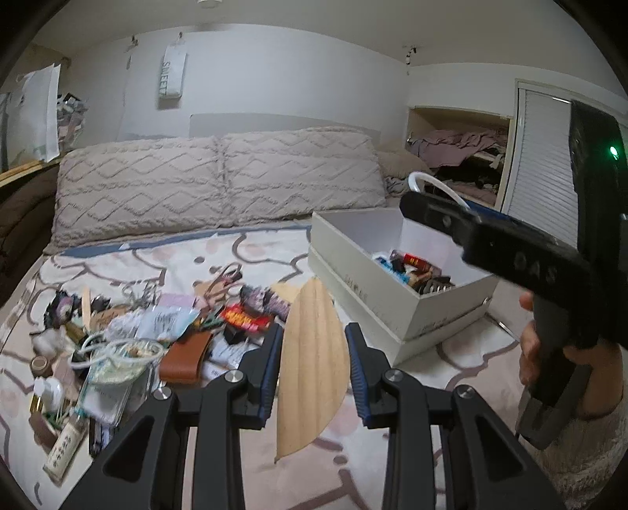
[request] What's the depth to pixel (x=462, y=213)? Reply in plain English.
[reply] Looks like 9.9 centimeters.
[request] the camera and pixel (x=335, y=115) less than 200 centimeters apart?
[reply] yes
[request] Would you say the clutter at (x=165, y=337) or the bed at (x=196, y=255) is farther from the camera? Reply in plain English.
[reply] The bed is more distant.
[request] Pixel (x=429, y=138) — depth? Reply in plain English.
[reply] The camera is 127.3 centimeters from pixel (x=429, y=138).
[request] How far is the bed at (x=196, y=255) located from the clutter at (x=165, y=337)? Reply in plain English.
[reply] It comes to 25.5 centimeters.
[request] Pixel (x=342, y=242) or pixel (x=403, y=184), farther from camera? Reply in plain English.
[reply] Farther: pixel (x=403, y=184)
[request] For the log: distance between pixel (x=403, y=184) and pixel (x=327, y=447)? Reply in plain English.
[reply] Estimated: 129.2 centimeters.
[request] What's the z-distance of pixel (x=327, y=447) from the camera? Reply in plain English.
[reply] Somewhere near 19.5 centimeters.
